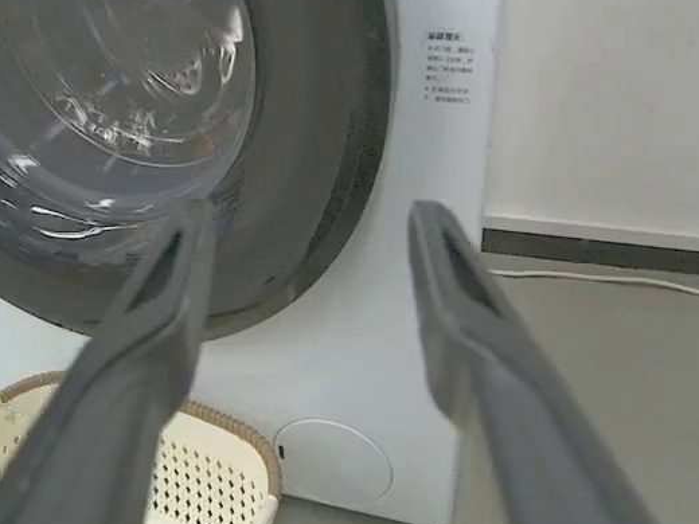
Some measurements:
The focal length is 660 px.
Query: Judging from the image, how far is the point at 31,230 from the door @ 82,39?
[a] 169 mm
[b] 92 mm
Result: [a] 169 mm
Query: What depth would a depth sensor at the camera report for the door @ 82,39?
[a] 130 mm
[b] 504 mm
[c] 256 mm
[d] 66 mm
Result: [b] 504 mm
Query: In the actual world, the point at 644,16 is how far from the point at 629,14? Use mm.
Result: 19 mm.
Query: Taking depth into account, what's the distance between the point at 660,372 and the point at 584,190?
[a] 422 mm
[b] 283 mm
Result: [b] 283 mm
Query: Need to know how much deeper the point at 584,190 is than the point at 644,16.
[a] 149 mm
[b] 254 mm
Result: [a] 149 mm
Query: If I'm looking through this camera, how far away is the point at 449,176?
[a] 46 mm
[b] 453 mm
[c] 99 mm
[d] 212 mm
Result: [b] 453 mm
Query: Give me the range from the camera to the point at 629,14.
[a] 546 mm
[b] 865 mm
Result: [b] 865 mm
